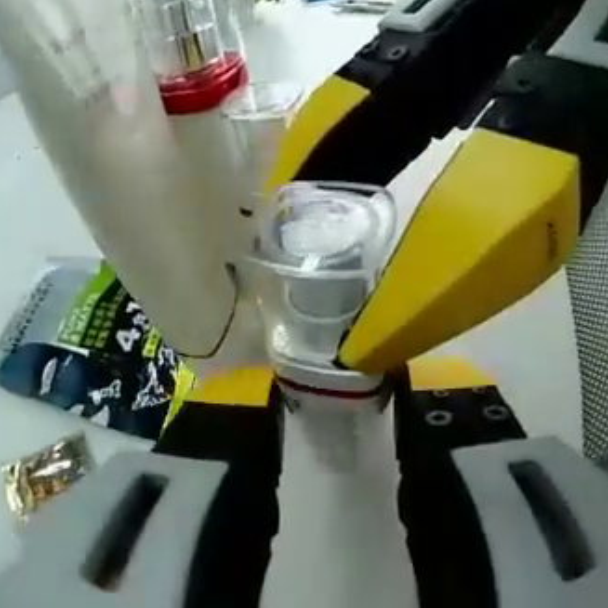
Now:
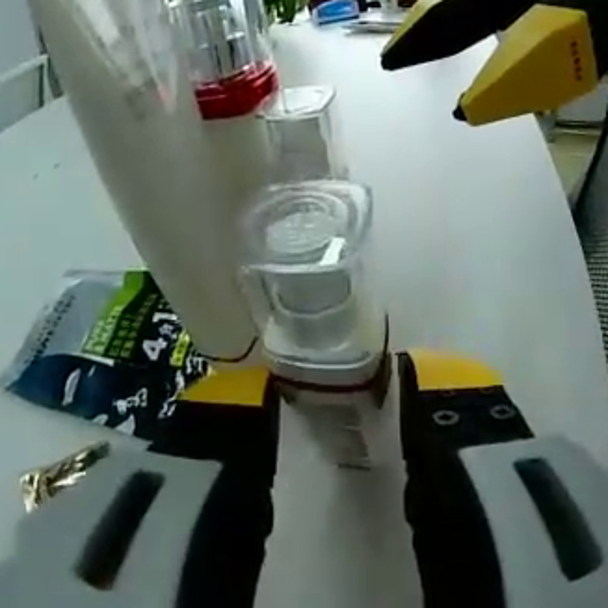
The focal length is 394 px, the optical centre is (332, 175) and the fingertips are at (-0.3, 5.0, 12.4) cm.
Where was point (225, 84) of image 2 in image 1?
[192, 78]
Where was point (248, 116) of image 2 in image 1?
[214, 112]
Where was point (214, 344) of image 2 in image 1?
[183, 340]
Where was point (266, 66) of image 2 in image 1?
[237, 57]
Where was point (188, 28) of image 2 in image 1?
[155, 20]
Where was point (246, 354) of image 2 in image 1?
[215, 350]
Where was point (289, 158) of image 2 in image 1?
[255, 158]
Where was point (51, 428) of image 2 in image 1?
[29, 418]
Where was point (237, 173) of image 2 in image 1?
[202, 171]
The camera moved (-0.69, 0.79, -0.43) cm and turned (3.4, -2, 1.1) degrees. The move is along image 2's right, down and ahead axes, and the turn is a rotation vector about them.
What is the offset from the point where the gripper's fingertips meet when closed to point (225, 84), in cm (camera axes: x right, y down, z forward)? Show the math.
In image 1: (192, 78)
Lens distortion: too large to triangulate
Depth ≈ 14.1 cm
Right of the camera ≈ -4.0 cm
Down from the camera ≈ -3.4 cm
Offset = (right, down, depth) - fingertips = (-4.0, -3.4, 14.1) - (-0.3, 5.0, 12.4) = (-3.7, -8.4, 1.7) cm
Would the fingertips close on that exact spot? no
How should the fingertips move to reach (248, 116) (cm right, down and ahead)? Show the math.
In image 1: (214, 112)
Lens distortion: small
With the camera's turn undone = (214, 112) rotated by (-3.4, 2, -1.1) degrees = (229, 138)
Shift in y = 138 - 116 = 22 px
Pixels from centre = 138 - 175 = -37 px
Depth = (focal length * move down - pixels from centre * move ahead) / shift = (394 * 0.79 - (-37) * (-0.43)) / 22 = (311.26 - 15.91) / 22 = 295.35 / 22 = 13.4 cm
Right of the camera = (x - centre x) * depth / focal length = (248 - 332) * 13.4 / 394 = -2.9 cm
Down from the camera = (y - centre y) * depth / focal length = (116 - 175) * 13.4 / 394 = -2.0 cm
Offset = (right, down, depth) - fingertips = (-2.9, -2.0, 13.4) - (-0.3, 5.0, 12.4) = (-2.6, -7.0, 1.0) cm
Would the fingertips close on that exact spot? no
